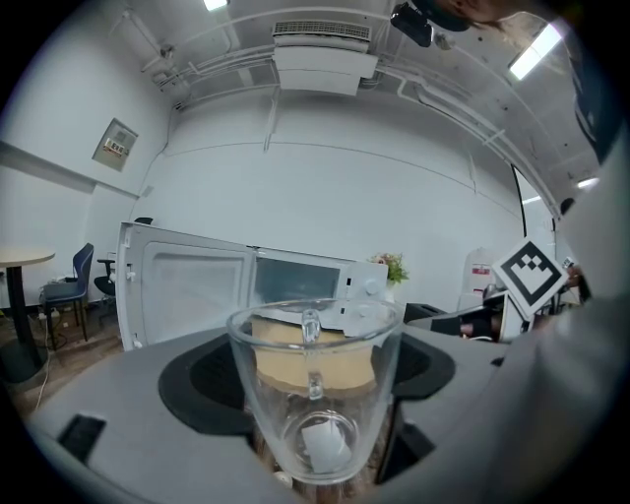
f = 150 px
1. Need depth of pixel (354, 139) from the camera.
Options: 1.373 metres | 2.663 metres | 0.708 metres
1.373 metres
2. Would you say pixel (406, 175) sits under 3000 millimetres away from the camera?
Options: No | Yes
Yes
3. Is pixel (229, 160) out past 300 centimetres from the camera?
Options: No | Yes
No
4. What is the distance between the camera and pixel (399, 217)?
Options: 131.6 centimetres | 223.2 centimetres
131.6 centimetres
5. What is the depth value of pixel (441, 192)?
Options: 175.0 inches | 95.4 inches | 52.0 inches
52.0 inches
